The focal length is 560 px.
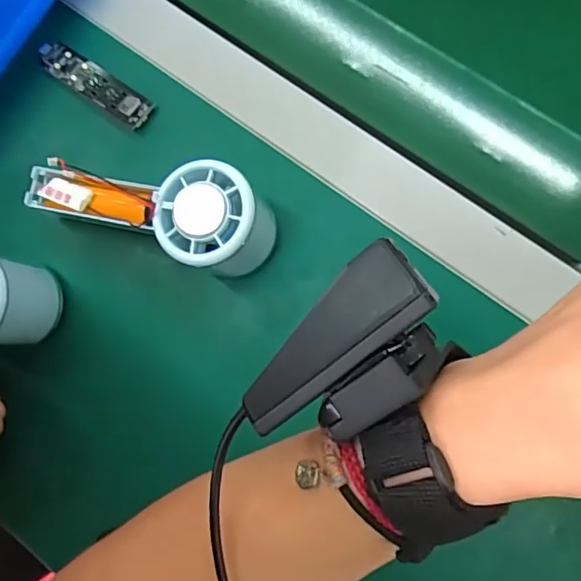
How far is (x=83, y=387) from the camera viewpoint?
0.38m

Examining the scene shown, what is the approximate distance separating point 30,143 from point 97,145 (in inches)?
1.82

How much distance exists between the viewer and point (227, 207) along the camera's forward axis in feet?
0.98

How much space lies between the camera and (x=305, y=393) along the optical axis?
173mm

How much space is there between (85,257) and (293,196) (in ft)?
0.47

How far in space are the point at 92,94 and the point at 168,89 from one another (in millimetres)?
51

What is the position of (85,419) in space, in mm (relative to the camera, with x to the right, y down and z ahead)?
(-138, 87, 376)

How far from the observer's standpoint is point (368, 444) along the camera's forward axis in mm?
169

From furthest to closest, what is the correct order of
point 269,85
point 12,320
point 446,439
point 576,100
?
point 576,100 → point 269,85 → point 12,320 → point 446,439

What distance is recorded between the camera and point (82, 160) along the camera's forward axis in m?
0.38

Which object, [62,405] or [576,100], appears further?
[576,100]

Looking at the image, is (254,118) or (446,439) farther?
(254,118)

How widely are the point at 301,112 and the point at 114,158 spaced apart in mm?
130

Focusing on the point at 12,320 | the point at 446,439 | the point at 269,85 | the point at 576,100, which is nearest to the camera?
the point at 446,439

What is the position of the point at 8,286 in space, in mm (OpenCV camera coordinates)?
(-157, -2, 311)

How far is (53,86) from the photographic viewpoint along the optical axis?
1.244 ft

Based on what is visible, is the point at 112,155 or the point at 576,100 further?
the point at 576,100

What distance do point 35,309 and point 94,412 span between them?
0.283 ft

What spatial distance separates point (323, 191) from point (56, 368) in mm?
212

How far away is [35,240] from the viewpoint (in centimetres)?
37.0

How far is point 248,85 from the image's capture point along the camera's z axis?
368mm

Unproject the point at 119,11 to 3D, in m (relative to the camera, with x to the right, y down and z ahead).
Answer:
(-0.118, -0.192, 0.384)

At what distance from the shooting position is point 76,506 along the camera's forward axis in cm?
37.1
